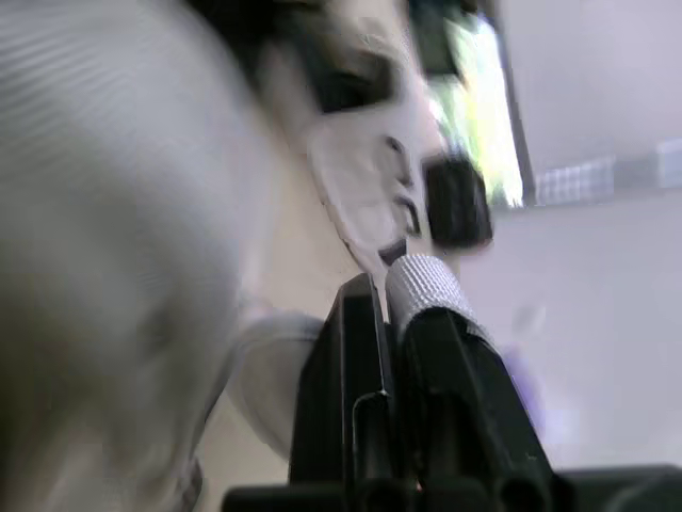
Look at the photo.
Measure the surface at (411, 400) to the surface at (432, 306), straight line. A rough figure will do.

About 17 mm apart.

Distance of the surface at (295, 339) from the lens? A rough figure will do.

About 80 mm.

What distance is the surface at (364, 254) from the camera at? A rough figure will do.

Close to 231 mm.

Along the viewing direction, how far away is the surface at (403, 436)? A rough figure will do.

61 mm from the camera.

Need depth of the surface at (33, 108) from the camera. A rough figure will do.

I'd estimate 85 mm.

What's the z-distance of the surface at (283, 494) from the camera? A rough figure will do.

Its depth is about 56 mm.

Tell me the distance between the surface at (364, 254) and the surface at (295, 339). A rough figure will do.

153 mm or so.

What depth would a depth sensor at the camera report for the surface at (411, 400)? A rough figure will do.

The camera is 63 mm from the surface at (411, 400).

